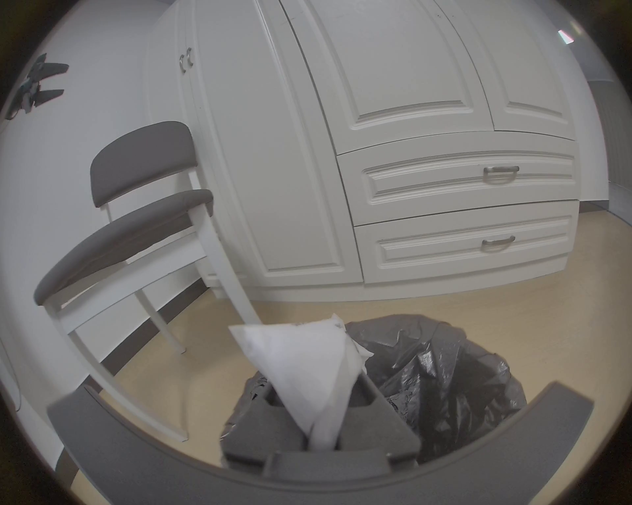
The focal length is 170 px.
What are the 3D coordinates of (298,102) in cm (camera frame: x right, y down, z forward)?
(-4.3, -36.9, 33.3)

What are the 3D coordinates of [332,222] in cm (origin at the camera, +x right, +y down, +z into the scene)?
(4.5, -8.1, 45.3)

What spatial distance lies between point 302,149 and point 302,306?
51.3 centimetres

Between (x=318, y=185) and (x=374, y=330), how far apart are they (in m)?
0.39

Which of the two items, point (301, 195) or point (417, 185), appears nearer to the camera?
point (417, 185)

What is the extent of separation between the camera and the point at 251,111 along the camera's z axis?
1.207 feet

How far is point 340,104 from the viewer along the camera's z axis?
1.026 ft

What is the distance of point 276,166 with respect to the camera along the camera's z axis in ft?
1.40

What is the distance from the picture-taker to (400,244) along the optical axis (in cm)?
42.4

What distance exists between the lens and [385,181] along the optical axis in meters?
0.36

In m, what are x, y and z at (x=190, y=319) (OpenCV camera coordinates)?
(-0.644, 0.338, 0.717)

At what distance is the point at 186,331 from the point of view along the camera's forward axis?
0.62 m

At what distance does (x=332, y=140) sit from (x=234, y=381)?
677 mm

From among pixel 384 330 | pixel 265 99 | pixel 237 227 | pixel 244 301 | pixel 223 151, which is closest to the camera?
pixel 384 330

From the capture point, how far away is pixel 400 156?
32.8cm

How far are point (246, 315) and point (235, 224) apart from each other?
15.46 inches

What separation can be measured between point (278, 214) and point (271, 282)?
270mm

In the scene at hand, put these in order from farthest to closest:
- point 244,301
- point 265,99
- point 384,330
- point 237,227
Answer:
point 237,227 → point 265,99 → point 244,301 → point 384,330

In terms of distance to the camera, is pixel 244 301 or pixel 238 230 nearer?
pixel 244 301

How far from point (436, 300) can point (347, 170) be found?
454 millimetres

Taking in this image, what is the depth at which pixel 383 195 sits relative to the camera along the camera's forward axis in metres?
0.38

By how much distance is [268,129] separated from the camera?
0.38 meters

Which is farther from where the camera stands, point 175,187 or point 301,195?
point 175,187
